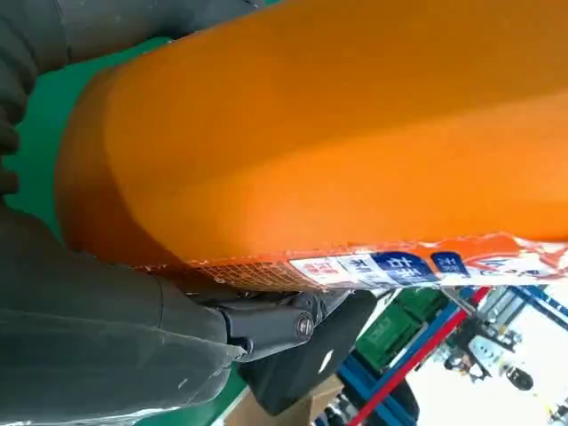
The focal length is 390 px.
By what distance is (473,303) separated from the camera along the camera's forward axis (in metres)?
2.357

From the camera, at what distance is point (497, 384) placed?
12.426 ft

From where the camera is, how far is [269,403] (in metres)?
0.708

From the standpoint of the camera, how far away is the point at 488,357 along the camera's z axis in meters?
3.837

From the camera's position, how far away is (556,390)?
11.708ft
